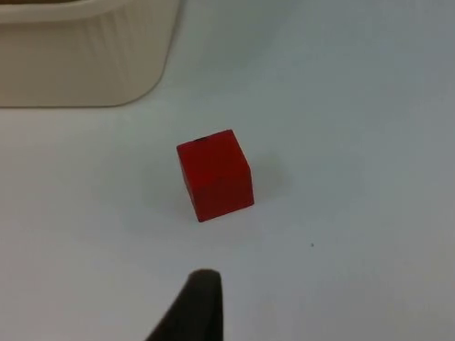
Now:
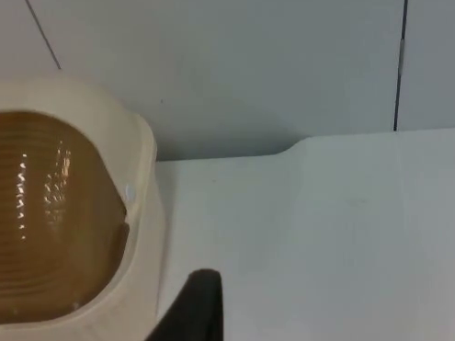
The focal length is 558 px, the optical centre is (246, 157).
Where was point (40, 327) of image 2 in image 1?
[53, 10]
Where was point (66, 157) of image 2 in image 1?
out of view
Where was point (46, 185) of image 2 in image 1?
out of view
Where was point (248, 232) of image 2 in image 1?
[259, 15]
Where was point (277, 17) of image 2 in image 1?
out of view
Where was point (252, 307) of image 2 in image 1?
[256, 69]
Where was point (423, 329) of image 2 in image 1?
[421, 91]
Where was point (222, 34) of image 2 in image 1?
out of view
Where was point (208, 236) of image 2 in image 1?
[219, 17]
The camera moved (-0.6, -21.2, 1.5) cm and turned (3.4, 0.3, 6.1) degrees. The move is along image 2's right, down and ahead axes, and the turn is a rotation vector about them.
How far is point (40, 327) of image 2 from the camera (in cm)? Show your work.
In image 1: (53, 10)
Lens distortion: small
With the camera's turn undone = (53, 10) rotated by (-3.4, -0.3, -6.1) degrees = (40, 66)
Shift in y = 66 − 327 = -261 px
Pixels from centre = 66 − 157 = -91 px
Depth = (focal length × move down − pixels from centre × move ahead) ÷ shift = (558 × (-21.2) − (-91) × 1.5) ÷ (-261) = (-11829.6 − (-136.5)) ÷ (-261) = -11693.1 ÷ (-261) = 44.8 cm
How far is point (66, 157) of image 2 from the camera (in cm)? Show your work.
In image 1: out of view, so can't triangulate
Depth ≈ 46.7 cm
